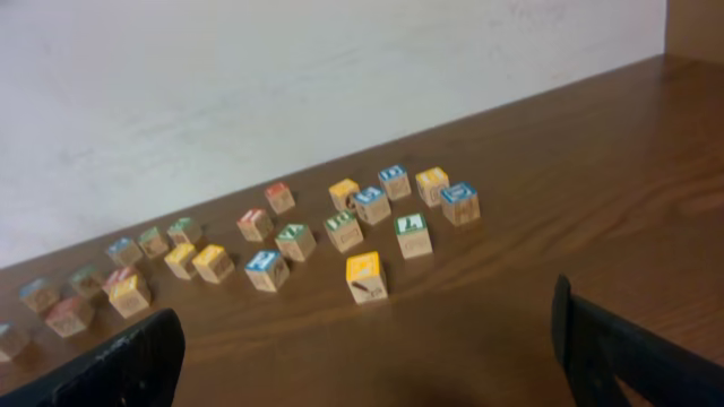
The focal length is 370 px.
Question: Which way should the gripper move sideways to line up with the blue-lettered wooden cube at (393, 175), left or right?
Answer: right

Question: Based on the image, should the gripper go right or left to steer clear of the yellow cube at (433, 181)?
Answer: left

